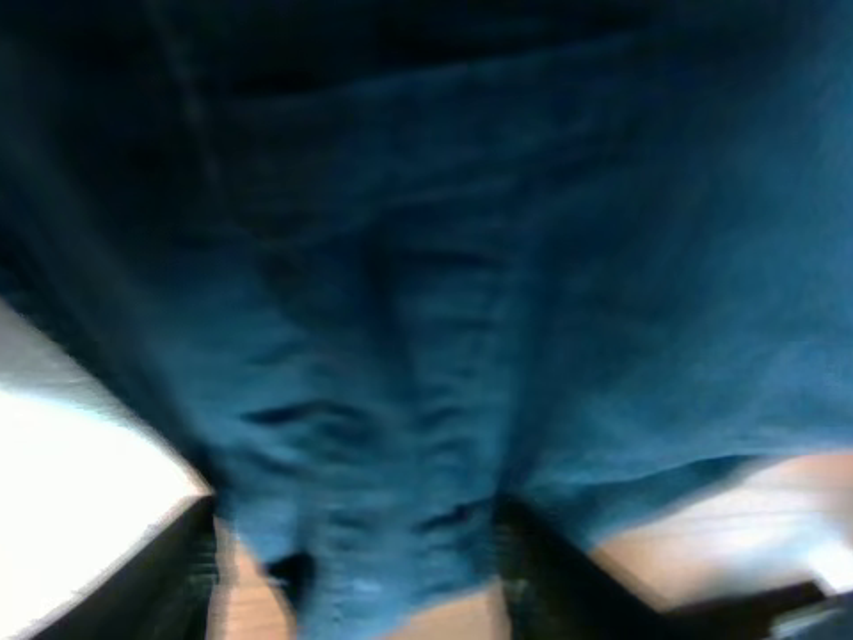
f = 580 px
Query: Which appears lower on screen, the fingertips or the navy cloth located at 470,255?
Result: the fingertips
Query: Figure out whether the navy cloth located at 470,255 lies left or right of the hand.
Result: right
